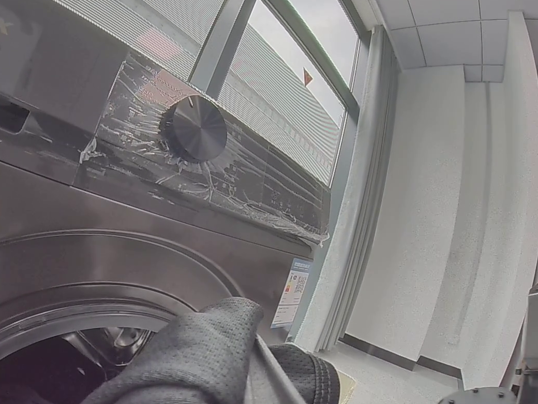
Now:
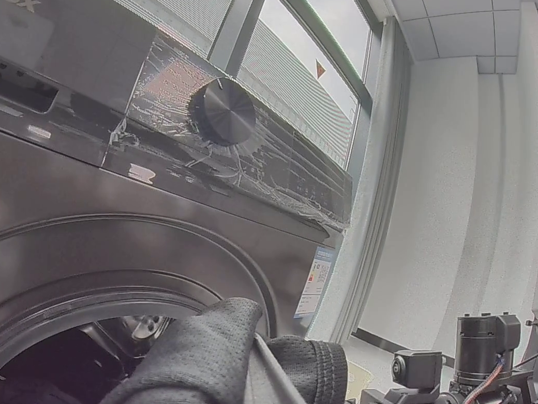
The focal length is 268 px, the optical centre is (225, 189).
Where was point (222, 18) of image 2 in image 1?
[211, 23]
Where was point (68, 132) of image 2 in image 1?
[40, 152]
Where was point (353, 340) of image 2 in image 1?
[340, 346]
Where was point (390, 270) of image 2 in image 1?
[376, 276]
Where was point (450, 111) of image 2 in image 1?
[437, 119]
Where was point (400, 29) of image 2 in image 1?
[388, 38]
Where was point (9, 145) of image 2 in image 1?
out of view
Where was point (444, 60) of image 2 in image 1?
[432, 69]
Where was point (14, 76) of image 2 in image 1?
out of view
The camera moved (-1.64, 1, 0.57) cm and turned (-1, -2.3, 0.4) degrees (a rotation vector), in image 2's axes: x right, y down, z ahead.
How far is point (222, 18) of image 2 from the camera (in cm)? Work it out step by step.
In image 1: (211, 23)
Lens distortion: too large to triangulate
Depth ≈ 114.5 cm
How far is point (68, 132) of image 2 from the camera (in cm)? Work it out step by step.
In image 1: (40, 152)
Lens distortion: too large to triangulate
Depth ≈ 15.7 cm
